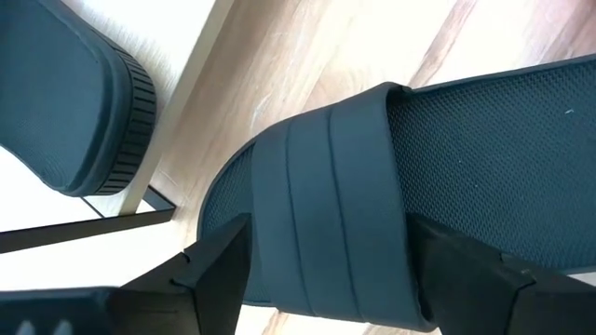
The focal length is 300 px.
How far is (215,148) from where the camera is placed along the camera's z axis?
0.20m

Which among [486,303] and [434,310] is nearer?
[486,303]

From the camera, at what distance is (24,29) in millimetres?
151

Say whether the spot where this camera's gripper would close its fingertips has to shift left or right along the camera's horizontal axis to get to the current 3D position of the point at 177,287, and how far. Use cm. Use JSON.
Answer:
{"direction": "left", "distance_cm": 3.4}

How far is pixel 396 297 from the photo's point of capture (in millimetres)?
98

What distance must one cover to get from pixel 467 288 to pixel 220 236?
0.211ft

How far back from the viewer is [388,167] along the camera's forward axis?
0.10 m

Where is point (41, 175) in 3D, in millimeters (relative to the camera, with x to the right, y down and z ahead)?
(-123, 2, 141)

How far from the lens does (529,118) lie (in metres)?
0.12

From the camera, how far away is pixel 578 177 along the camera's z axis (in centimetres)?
11.3

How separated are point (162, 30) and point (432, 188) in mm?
159

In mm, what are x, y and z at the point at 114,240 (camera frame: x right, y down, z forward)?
(-142, 53, 227)

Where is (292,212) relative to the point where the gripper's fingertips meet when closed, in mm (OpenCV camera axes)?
(-13, -3, 8)

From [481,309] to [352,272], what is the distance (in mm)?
45

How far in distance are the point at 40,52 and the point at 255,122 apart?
0.367 feet

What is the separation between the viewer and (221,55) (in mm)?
199

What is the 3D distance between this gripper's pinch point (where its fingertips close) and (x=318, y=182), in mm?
15

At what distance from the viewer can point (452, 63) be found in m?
0.15

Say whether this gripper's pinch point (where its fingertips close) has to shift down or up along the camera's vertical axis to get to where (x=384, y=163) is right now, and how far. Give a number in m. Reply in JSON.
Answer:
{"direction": "up", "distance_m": 0.021}

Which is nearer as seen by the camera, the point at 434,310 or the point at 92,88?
the point at 434,310

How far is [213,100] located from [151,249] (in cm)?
11.5

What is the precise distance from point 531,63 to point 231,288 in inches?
6.36

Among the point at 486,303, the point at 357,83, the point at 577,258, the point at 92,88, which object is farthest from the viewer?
the point at 357,83

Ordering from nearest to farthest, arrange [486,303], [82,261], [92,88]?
[486,303], [92,88], [82,261]

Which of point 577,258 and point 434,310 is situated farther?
point 577,258

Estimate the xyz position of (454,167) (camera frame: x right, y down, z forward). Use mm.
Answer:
(65, -1, 127)

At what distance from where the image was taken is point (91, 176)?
0.437 feet
